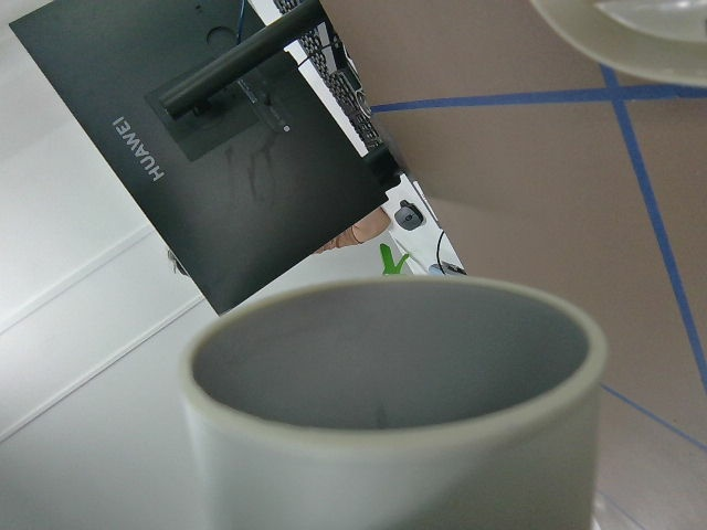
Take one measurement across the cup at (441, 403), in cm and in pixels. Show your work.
Physical size: about 7.3 cm
Opposite edges: (186, 403), (597, 403)
Size in pixels = 597 - 186 = 411 px
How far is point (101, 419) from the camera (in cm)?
258.9
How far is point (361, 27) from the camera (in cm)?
58.7
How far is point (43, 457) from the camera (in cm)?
254.3
